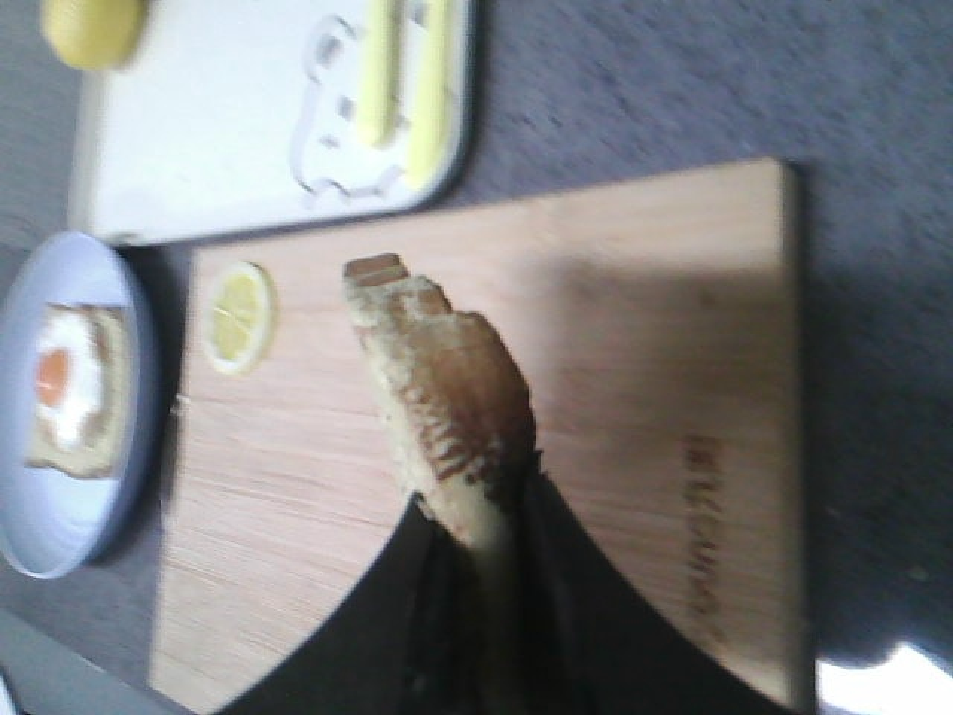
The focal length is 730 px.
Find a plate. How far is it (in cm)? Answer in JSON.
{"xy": [61, 520], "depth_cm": 51.7}
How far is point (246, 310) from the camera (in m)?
0.385
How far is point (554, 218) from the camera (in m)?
0.276
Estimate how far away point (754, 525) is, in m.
0.216
